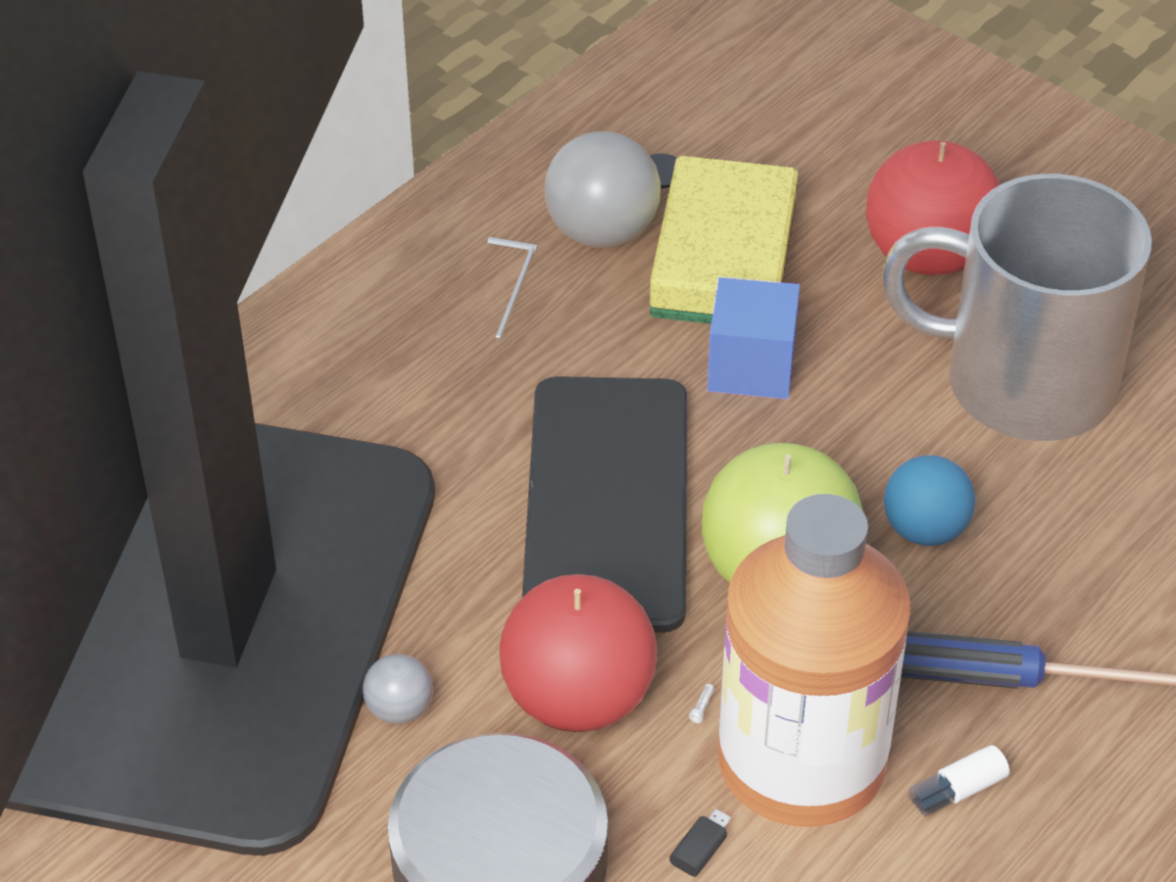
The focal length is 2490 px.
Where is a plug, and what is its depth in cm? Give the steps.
Location: (959, 780)
Edge pixels: (913, 803), (1004, 758)
Apparent size = sqrt((1004 - 913)^2 + (803 - 758)^2) = 102 px
Actual size ≈ 4.3 cm
Distance from the camera = focal length * actual size / apparent size = 2490 * 4.3 / 102 = 105.0 cm
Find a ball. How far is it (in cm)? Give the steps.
Location: (929, 500)
Edge pixels: (888, 480), (969, 520)
Apparent size = sqrt((969 - 888)^2 + (520 - 480)^2) = 90 px
Actual size ≈ 3.9 cm
Distance from the camera = focal length * actual size / apparent size = 2490 * 3.9 / 90 = 107.9 cm
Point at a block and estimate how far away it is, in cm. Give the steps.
Location: (753, 337)
Edge pixels: (747, 394), (757, 280)
Apparent size = sqrt((757 - 747)^2 + (394 - 280)^2) = 114 px
Actual size ≈ 5.3 cm
Distance from the camera = focal length * actual size / apparent size = 2490 * 5.3 / 114 = 115.8 cm
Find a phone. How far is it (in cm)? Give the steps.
Location: (611, 488)
Edge pixels: (529, 502), (686, 506)
Apparent size = sqrt((686 - 529)^2 + (506 - 502)^2) = 157 px
Actual size ≈ 7.0 cm
Distance from the camera = focal length * actual size / apparent size = 2490 * 7.0 / 157 = 111.0 cm
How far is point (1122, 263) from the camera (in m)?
1.133
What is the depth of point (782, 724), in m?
0.954
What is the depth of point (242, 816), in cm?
99.3
